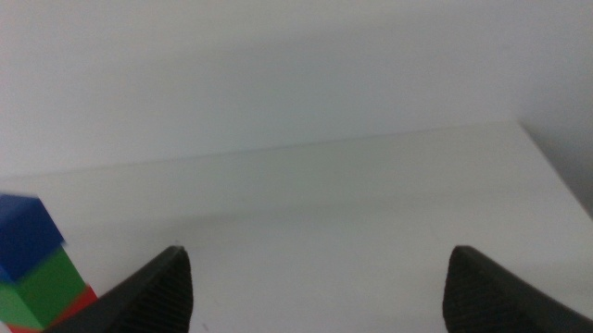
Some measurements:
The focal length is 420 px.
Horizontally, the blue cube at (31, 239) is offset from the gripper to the left.
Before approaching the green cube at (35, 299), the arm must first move 21.8 centimetres left and 14.8 centimetres down.
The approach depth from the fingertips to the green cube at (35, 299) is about 18.0 centimetres.
